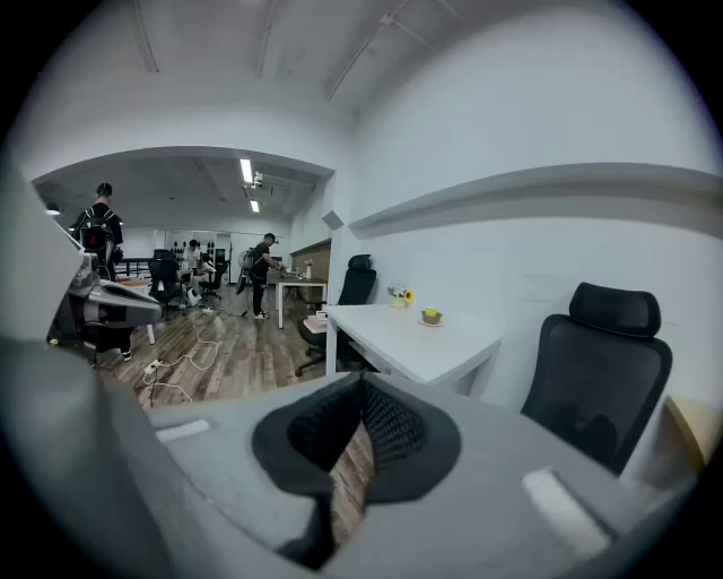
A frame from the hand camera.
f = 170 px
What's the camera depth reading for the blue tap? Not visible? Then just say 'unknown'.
unknown
